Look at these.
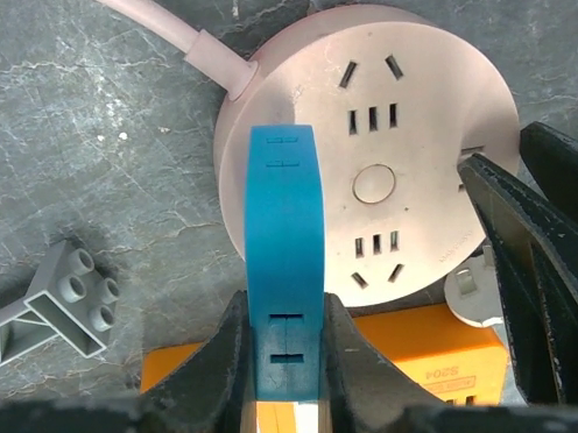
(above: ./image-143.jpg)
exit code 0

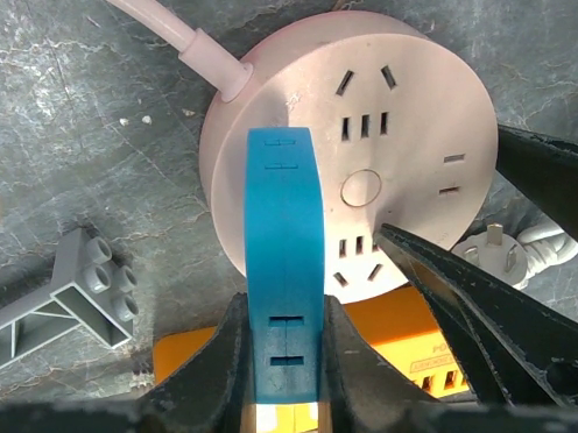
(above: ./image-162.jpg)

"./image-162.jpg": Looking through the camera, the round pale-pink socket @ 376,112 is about 154 mm away.
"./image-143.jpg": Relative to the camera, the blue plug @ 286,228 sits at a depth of 101 mm.
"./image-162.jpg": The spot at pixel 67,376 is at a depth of 217 mm.
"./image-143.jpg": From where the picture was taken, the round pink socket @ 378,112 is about 151 mm away.
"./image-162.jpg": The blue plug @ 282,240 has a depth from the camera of 101 mm.
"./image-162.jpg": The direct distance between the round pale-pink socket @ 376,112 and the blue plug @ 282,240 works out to 70 mm.
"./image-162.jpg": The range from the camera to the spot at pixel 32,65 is 150 mm.
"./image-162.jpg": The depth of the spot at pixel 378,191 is 169 mm.
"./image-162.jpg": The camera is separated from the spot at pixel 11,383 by 212 mm.
